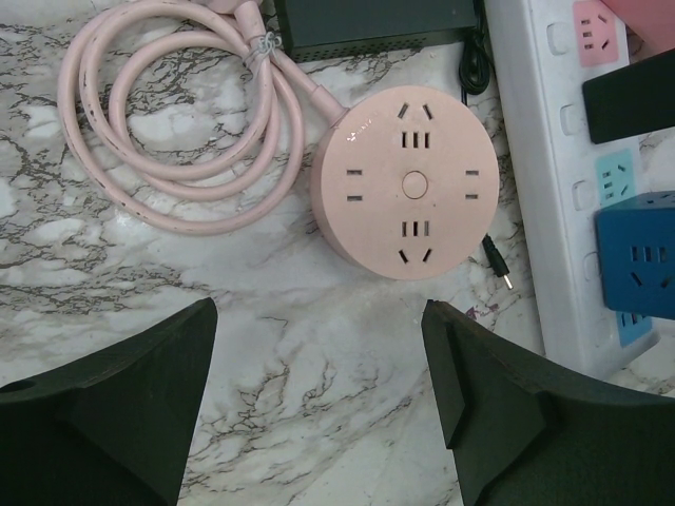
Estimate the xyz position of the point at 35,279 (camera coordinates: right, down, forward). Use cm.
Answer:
(-14.9, 1.1, 19.9)

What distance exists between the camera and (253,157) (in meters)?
0.22

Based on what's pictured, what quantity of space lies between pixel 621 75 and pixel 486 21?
0.243 feet

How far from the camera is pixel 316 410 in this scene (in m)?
0.24

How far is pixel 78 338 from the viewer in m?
0.21

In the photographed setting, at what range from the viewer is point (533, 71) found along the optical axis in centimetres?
21.1

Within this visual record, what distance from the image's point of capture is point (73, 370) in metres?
0.08

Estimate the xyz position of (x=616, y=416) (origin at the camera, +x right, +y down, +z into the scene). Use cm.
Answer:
(3.4, 2.0, 5.0)

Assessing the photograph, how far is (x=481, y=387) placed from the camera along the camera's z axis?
0.316 feet

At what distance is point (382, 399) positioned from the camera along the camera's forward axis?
10.05 inches

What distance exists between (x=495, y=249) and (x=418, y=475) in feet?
0.51

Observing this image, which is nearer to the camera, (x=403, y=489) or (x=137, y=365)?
(x=137, y=365)

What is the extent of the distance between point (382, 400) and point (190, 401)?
0.16 m

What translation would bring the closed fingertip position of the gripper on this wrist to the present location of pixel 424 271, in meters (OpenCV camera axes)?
(0.051, -0.012, 0.070)

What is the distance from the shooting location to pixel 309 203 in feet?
0.75

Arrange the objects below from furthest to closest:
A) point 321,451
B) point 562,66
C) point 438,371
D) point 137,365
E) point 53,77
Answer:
point 321,451 → point 562,66 → point 53,77 → point 438,371 → point 137,365

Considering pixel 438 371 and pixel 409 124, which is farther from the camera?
pixel 409 124

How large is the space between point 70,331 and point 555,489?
220mm

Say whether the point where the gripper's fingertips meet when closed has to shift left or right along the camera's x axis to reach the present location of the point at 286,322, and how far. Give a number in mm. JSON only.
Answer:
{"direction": "left", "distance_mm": 24}

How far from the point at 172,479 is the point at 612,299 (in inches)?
9.44

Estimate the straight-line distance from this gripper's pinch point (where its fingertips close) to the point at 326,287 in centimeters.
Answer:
8.8

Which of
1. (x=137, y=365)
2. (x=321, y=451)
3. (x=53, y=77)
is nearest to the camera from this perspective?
(x=137, y=365)

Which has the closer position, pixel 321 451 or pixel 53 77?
pixel 53 77

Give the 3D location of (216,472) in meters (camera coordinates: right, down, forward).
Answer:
(-0.071, 0.122, 0.234)

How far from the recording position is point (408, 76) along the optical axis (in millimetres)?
235

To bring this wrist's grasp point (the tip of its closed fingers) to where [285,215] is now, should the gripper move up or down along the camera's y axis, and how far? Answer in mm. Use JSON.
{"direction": "up", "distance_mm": 42}

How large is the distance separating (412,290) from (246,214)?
108mm
